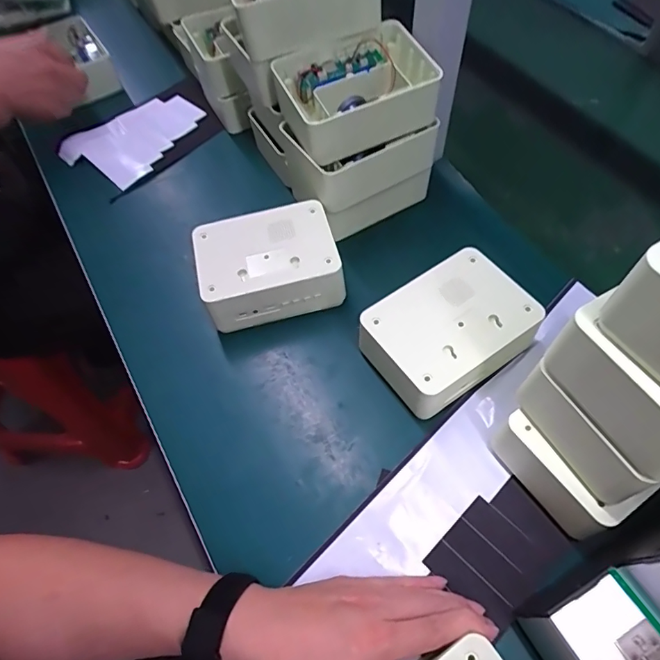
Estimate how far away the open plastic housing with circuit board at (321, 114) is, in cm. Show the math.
Edges: (284, 118), (437, 63)
Actual span: about 16.6 cm
Span in the image = sqrt((437 - 284)^2 + (118 - 63)^2) = 163 px
Focal length: about 460 px
Depth = focal length * actual span / span in the image = 460 * 16.6 / 163 = 46.8 cm
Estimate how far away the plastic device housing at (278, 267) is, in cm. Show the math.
Edges: (197, 282), (337, 247)
Actual span: about 15.2 cm
Span in the image = sqrt((337 - 197)^2 + (282 - 247)^2) = 144 px
Depth = focal length * actual span / span in the image = 460 * 15.2 / 144 = 48.6 cm
